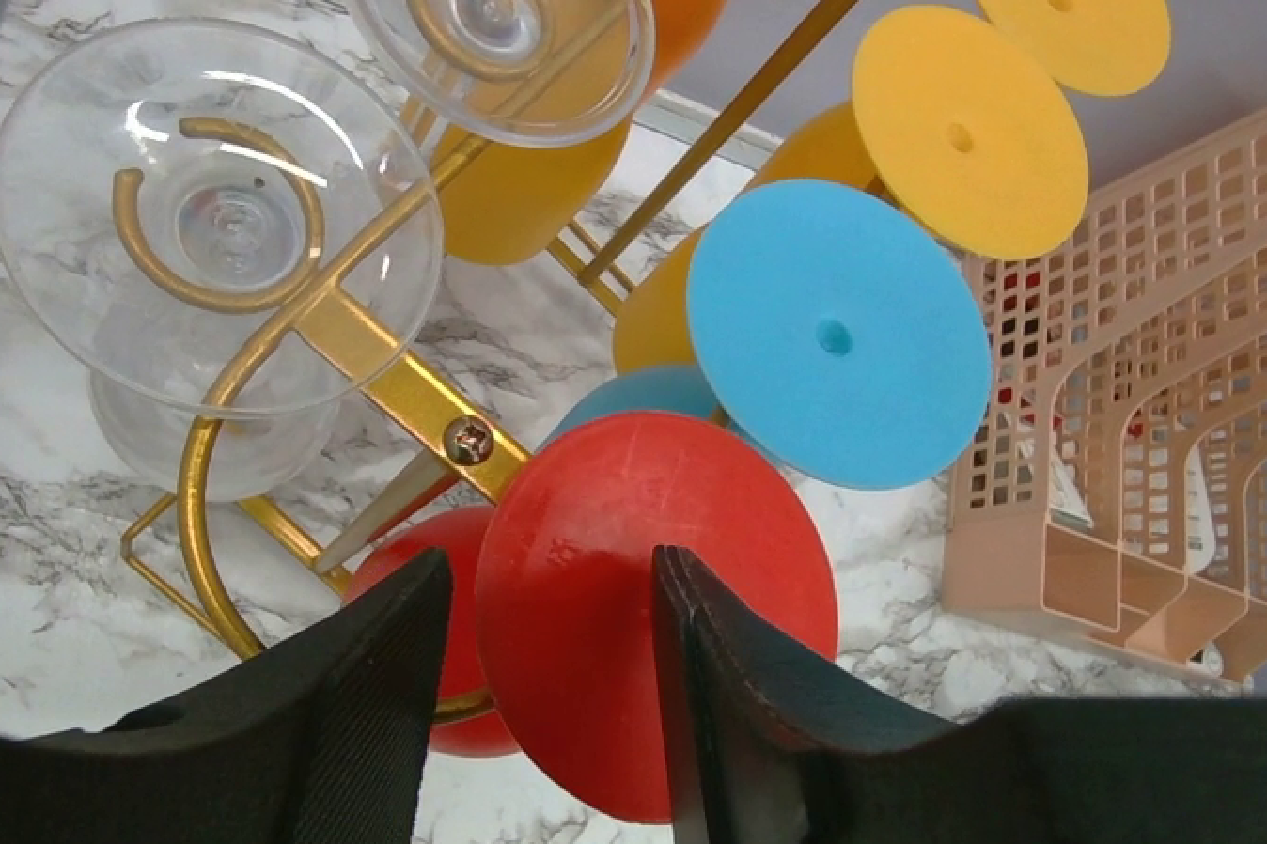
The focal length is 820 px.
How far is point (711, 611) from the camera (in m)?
0.107
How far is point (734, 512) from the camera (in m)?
0.160
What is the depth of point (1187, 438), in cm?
65.9
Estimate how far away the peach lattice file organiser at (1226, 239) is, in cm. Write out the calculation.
Real span ≈ 37.3 cm
Edge pixels: (994, 620), (1244, 119)
Apparent span = sqrt((1244 - 994)^2 + (620 - 119)^2) = 560 px
Distance from the camera = focal length * real span / apparent span = 820 * 37.3 / 560 = 54.6 cm
